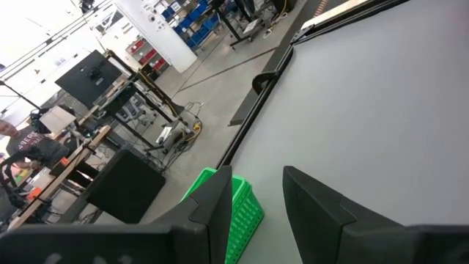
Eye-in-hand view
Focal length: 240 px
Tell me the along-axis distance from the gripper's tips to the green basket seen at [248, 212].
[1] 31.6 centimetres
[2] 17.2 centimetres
2
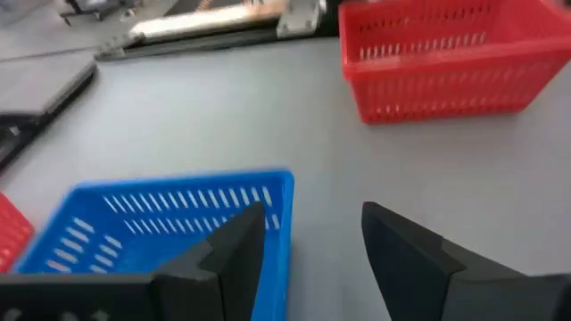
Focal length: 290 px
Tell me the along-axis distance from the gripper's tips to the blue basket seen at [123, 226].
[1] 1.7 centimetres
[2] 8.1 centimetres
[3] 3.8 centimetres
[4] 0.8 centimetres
2
